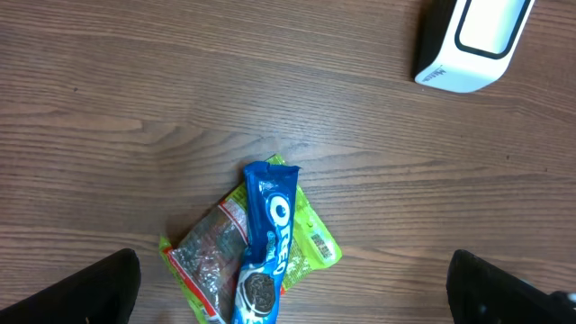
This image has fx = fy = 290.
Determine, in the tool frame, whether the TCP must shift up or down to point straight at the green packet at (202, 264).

Down.

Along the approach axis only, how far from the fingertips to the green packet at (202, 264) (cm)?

14.7 cm.

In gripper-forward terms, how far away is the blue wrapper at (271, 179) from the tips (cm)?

18.0 cm.

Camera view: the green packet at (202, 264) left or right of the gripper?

Left.

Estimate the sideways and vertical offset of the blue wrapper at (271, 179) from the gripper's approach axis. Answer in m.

Left 0.018 m and down 0.069 m.

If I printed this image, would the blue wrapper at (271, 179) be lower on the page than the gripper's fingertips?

No.

